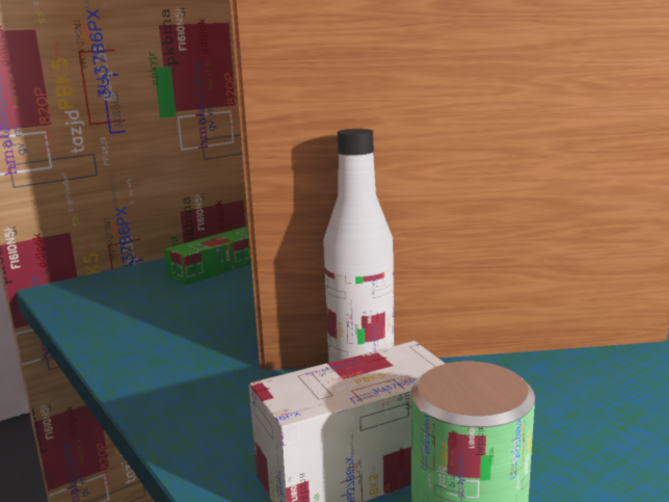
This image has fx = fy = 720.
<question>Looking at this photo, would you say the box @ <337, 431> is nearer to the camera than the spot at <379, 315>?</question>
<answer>Yes.</answer>
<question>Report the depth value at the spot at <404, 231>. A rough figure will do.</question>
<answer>The spot at <404, 231> has a depth from the camera of 65 centimetres.</answer>
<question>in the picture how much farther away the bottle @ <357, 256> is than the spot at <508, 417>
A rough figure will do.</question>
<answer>The additional distance from the camera to the bottle @ <357, 256>, beyond the spot at <508, 417>, is 19 centimetres.</answer>
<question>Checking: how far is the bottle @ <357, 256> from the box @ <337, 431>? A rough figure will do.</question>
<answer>From the bottle @ <357, 256> to the box @ <337, 431> it is 17 centimetres.</answer>
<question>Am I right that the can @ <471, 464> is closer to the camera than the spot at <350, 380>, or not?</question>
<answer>Yes.</answer>
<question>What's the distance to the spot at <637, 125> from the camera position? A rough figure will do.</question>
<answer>The scene depth at the spot at <637, 125> is 64 centimetres.</answer>
